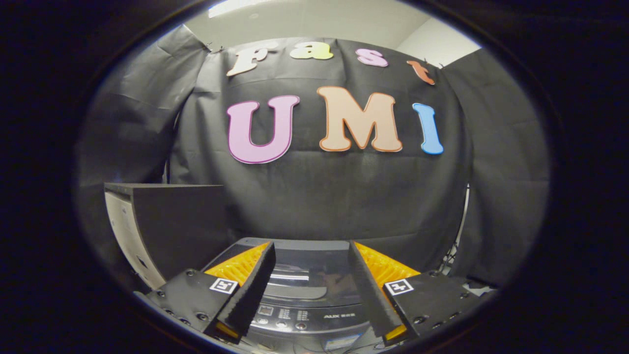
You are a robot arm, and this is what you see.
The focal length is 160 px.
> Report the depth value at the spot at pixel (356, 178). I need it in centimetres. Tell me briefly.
Depth: 39.2 cm.
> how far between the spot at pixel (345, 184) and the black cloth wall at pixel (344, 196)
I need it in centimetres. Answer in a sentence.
It's about 3.6 cm.
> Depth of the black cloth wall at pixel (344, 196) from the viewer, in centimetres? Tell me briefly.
Estimated at 39.3 cm.
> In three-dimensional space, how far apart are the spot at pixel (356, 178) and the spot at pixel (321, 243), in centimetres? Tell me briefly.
roughly 20.6 cm
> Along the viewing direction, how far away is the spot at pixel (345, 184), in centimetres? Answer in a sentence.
Its depth is about 39.1 cm.
